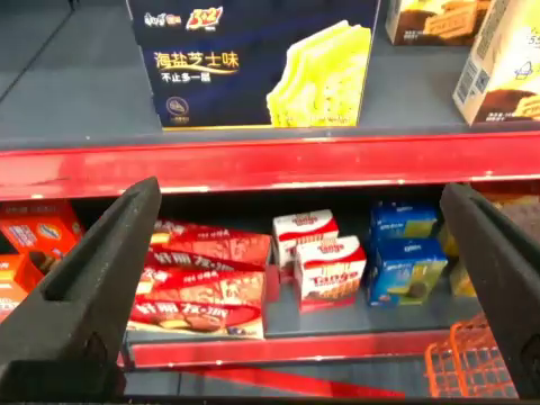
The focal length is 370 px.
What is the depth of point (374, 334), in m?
0.567
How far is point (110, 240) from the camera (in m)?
0.092
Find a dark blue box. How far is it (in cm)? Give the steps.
Pixel: (251, 62)
Edges: (145, 64), (367, 64)
Span in pixels = 367 - 145 = 222 px
Physical span ≈ 16.5 cm
Depth = focal length · physical span / span in pixels = 370 · 16.5 / 222 = 27.5 cm
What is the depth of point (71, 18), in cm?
46.7
